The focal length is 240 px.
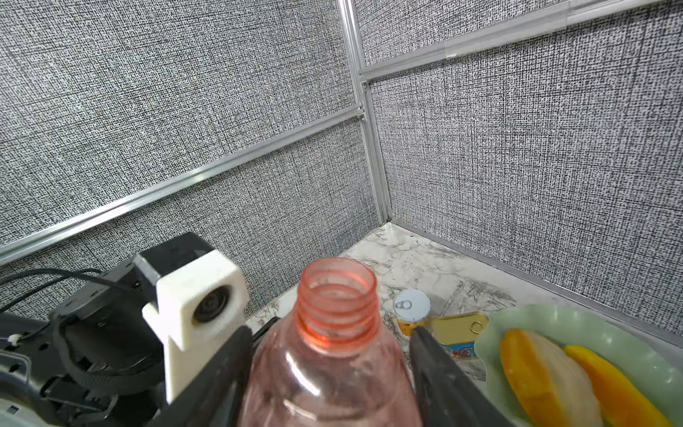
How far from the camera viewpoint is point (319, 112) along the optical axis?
0.720m

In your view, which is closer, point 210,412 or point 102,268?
point 210,412

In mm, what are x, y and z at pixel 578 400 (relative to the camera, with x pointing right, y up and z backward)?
(303, -222, -294)

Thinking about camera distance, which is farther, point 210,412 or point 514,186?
point 514,186

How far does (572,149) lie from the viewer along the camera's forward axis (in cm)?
41.2

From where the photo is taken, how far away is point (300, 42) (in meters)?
0.650

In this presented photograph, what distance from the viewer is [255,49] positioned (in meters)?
0.599

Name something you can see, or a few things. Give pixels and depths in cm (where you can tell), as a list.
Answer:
- clear pink bottle [325,384]
- green plate [492,333]: 40.1 cm

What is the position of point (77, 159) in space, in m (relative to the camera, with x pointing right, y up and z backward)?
(-0.513, 0.090, -0.479)

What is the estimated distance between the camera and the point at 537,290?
1.650 ft

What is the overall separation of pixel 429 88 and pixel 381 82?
16.5 centimetres

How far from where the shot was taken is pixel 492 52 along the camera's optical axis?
44.9cm

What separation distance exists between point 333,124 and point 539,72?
1.574 feet

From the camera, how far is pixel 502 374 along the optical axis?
0.359 m

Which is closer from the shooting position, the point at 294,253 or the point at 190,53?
the point at 190,53

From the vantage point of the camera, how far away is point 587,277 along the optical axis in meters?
0.466

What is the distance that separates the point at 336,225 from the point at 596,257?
0.625 meters

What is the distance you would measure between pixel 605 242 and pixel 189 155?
863mm
